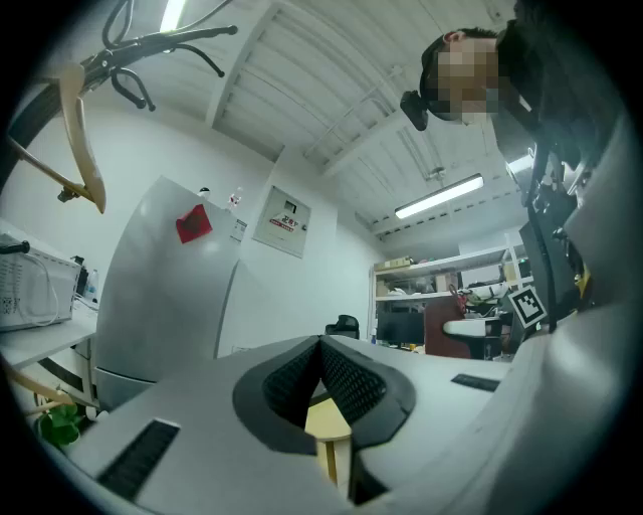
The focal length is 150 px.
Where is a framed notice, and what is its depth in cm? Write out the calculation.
Position in the image: (282, 227)
Endpoints: (262, 212), (307, 230)
Size in the image = sqrt((307 - 262)**2 + (230 - 212)**2) = 48 px
True size ~ 45.5 cm
Distance = focal length * true size / size in the image = 150 * 45.5 / 48 = 142.2 cm
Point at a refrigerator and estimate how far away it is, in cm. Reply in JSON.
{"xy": [186, 306], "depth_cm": 49.5}
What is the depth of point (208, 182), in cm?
109.4
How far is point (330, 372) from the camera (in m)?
0.087
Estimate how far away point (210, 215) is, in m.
0.615
